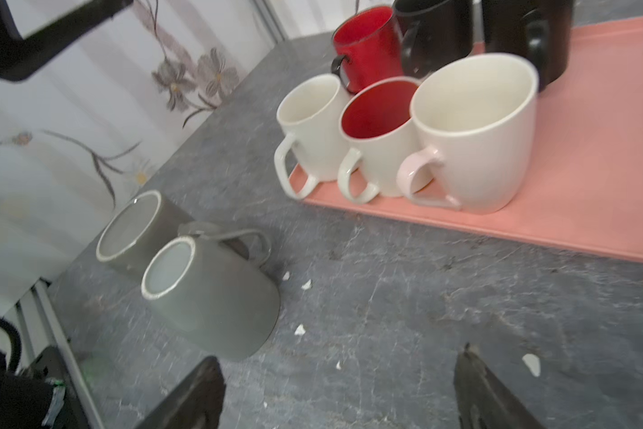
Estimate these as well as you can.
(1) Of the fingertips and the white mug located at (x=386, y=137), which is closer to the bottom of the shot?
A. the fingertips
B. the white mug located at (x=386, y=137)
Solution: A
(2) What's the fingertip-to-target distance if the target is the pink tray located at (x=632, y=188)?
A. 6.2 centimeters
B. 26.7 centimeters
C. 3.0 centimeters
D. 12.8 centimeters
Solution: B
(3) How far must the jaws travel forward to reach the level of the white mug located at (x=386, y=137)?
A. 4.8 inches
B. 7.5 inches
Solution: B
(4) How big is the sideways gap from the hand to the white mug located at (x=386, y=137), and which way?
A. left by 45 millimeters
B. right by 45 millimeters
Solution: B
